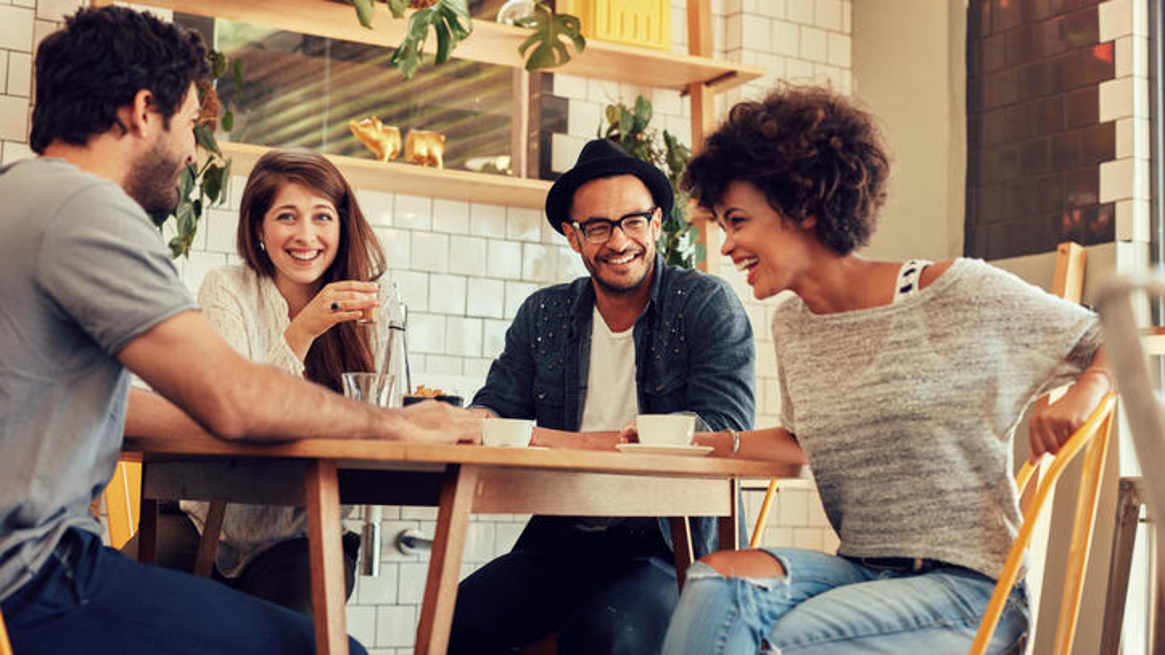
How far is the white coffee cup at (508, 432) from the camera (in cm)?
187.7
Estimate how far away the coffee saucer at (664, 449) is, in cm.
186.9
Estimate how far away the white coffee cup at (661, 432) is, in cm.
192.8
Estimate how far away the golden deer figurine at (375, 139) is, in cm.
401.2
